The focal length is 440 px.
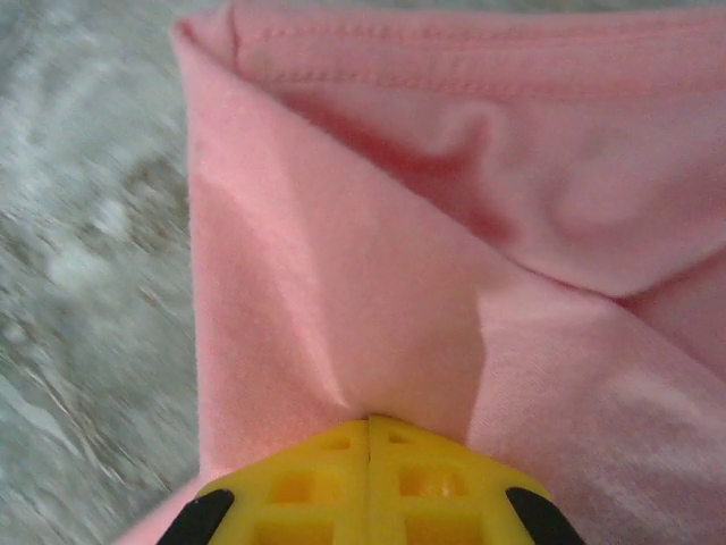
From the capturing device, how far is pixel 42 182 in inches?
5.94

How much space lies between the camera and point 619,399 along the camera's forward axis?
0.237 feet

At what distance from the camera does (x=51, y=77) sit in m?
0.137

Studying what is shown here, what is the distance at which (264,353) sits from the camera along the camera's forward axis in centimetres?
10.1

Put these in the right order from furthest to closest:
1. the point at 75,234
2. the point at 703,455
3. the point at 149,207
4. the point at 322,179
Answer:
the point at 75,234 > the point at 149,207 > the point at 322,179 > the point at 703,455

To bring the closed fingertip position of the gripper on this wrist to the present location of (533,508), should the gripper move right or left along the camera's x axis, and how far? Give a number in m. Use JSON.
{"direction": "right", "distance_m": 0.021}

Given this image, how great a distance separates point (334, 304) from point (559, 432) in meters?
0.048

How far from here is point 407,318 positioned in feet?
0.281

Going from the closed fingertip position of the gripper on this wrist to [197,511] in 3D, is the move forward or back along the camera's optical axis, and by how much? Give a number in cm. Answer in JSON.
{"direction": "back", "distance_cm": 3.4}

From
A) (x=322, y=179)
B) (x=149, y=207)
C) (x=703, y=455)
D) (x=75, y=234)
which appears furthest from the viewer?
(x=75, y=234)

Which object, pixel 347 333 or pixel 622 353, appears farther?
pixel 347 333

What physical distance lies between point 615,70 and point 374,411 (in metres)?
0.074

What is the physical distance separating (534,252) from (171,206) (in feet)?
0.306

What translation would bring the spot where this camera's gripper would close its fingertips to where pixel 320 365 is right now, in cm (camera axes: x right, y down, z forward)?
(-1.1, -1.6, 0.2)

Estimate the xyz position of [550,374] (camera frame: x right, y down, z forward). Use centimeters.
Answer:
(3.2, 1.7, 7.6)

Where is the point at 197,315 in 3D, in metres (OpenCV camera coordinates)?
(-0.040, 0.010, 0.107)

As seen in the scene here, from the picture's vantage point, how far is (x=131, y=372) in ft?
0.469

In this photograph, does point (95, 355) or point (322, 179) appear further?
point (95, 355)

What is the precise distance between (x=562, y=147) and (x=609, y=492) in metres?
0.059

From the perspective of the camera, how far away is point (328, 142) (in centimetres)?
8.7

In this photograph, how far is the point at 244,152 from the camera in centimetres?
9.6

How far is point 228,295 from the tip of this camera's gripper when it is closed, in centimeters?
4.5

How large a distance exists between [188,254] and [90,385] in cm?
7.9

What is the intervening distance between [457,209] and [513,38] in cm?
2.9

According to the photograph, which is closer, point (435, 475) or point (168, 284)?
point (435, 475)

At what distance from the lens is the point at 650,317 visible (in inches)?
2.78

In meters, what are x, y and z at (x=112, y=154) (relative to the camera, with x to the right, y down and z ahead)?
(-0.074, -0.034, 0.128)
